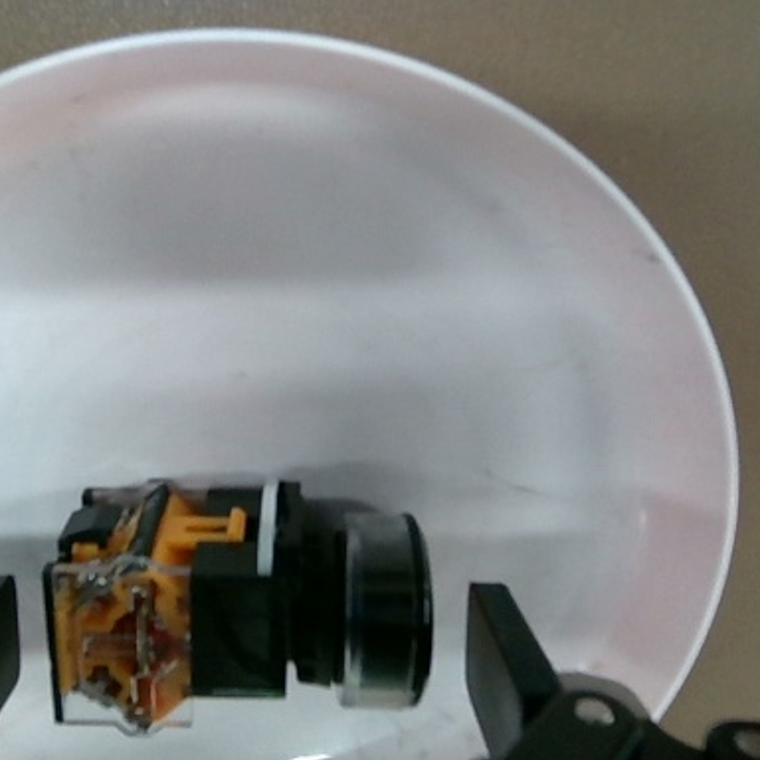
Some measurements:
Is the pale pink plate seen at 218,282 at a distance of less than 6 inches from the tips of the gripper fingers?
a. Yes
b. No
a.
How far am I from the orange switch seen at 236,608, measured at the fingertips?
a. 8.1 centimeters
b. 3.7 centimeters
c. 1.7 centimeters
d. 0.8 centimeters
b.
